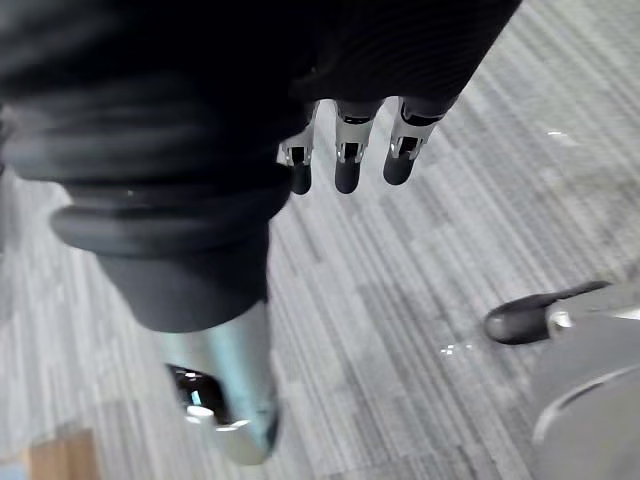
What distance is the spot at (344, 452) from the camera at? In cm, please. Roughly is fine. 60
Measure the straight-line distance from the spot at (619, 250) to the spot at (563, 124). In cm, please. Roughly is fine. 23
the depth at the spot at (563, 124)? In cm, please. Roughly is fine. 52
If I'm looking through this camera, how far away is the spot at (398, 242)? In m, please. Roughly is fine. 0.61
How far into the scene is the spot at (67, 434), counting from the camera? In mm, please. 1085
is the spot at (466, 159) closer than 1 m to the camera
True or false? true
